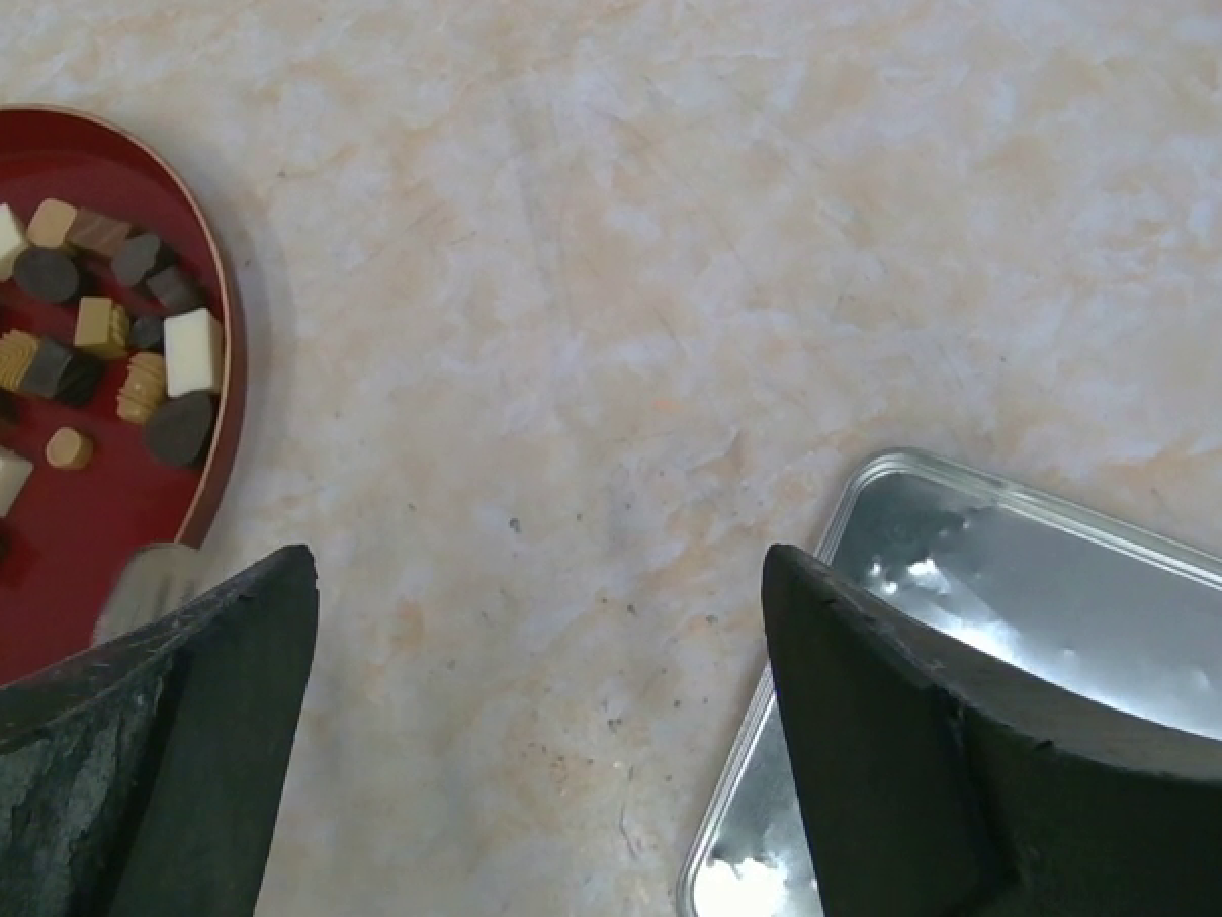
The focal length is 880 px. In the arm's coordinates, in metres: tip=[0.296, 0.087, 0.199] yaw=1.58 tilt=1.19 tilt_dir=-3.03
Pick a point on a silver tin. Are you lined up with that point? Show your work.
Silver tin: pixel (1214, 650)
Going straight down, the gripper lands at: (671, 648)
Offset right in the picture: about 0.177 m
Offset up in the picture: about -0.005 m
Picture right, in the arm's axes = (cos(yaw), sin(yaw)) = (cos(1.58), sin(1.58)) = (-0.009, 1.000)
Picture up, in the arm's axes = (-sin(yaw), cos(yaw)) = (-1.000, -0.009)
Move = offset right * picture right + offset up * picture up = 0.177 * (-0.009, 1.000) + (-0.005) * (-1.000, -0.009) = (0.003, 0.177) m
Target = tip + move = (0.296, 0.087) + (0.003, 0.177) = (0.299, 0.264) m
Length of the move = sqrt(0.003^2 + 0.177^2) = 0.177 m
Lined up (within 0.02 m)? 0.177 >= 0.02, so no
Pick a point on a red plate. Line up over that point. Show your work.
Red plate: pixel (17, 154)
Going straight down, the gripper lands at: (671, 648)
Offset right in the picture: about -0.323 m
Offset up in the picture: about 0.249 m
Picture right, in the arm's axes = (cos(yaw), sin(yaw)) = (cos(1.58), sin(1.58)) = (-0.009, 1.000)
Picture up, in the arm's axes = (-sin(yaw), cos(yaw)) = (-1.000, -0.009)
Move = offset right * picture right + offset up * picture up = -0.323 * (-0.009, 1.000) + 0.249 * (-1.000, -0.009) = (-0.246, -0.325) m
Target = tip + move = (0.296, 0.087) + (-0.246, -0.325) = (0.050, -0.238) m
Length of the move = sqrt((-0.246)^2 + (-0.325)^2) = 0.408 m
Already lined up (within 0.02 m)? 0.408 >= 0.02, so no
